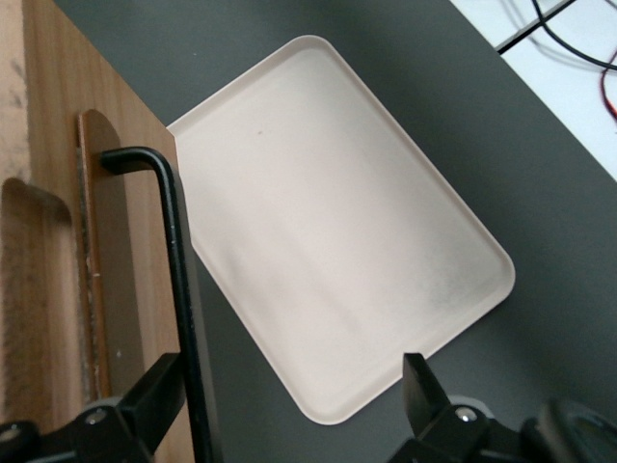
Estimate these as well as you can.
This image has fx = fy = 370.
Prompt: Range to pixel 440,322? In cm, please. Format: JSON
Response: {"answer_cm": 39.1}

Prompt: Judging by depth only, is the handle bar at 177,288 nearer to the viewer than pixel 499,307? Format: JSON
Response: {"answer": true}

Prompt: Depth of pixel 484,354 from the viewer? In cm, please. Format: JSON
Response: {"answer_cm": 38.2}

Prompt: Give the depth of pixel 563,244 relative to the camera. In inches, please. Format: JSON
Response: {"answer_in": 15.6}

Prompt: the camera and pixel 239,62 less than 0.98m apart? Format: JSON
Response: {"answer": true}

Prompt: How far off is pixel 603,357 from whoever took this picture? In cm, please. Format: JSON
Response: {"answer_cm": 37.5}

